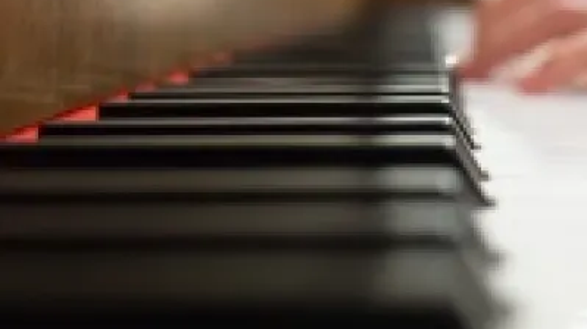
how big is the piano key at x=255, y=125 lengthwise
a) 29.9 cm b) 16.7 cm c) 9.3 cm d) 53.5 cm
c) 9.3 cm
The piano key at x=255, y=125 — depth?
a) 104.6 cm b) 51.1 cm c) 213.8 cm
b) 51.1 cm
